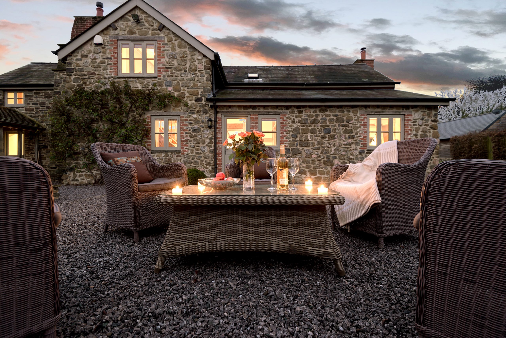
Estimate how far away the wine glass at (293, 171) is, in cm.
200.0
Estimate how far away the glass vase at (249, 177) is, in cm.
203.5
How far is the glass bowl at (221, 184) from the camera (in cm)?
196.5
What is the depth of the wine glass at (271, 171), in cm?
203.5
